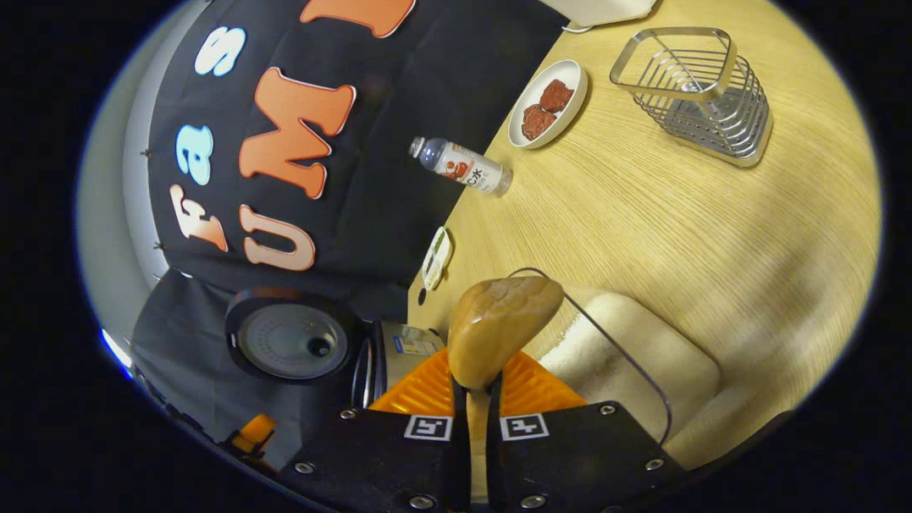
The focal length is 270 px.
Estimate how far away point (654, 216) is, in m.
0.199
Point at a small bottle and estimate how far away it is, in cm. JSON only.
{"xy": [439, 154], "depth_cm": 41.7}
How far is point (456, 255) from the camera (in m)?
0.621
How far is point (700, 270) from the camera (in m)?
0.143
